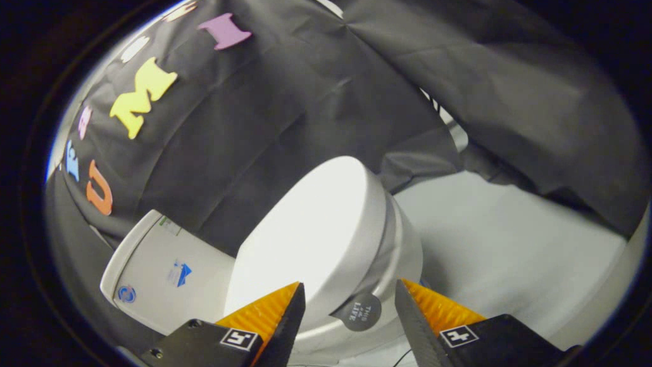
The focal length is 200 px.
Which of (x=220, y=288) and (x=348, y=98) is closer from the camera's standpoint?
(x=220, y=288)

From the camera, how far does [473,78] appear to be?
1.141ft

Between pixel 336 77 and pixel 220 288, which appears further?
pixel 336 77

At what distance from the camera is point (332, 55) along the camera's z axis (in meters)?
0.692

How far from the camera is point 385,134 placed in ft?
2.921

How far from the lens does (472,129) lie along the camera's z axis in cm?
49.6

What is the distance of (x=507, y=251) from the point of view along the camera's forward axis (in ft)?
1.182

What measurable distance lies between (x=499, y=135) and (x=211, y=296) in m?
0.904

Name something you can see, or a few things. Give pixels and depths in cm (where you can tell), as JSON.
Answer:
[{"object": "pale floor", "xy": [510, 251], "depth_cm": 35.1}, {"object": "white cistern", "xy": [161, 270]}]

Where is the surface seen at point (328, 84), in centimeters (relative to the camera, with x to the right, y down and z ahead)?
(-0.5, -49.5, 79.0)

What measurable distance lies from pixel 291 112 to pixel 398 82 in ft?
1.584

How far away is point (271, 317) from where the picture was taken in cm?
8.4

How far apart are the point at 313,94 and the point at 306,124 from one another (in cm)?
16.4

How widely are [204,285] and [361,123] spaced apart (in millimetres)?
904

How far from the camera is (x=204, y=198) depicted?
3.034 ft

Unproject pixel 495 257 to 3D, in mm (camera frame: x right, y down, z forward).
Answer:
(464, 221, 378)

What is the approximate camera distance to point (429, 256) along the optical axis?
0.565 m

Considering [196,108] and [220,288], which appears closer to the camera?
[220,288]
